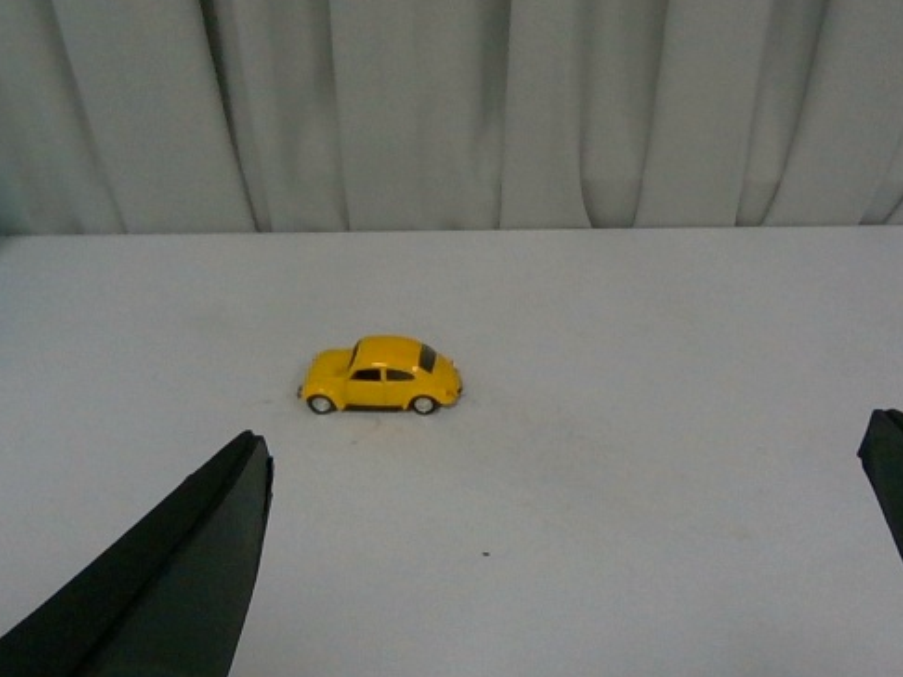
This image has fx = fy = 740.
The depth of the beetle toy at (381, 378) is 458 mm.
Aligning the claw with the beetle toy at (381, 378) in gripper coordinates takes 67 mm left and 217 mm down.
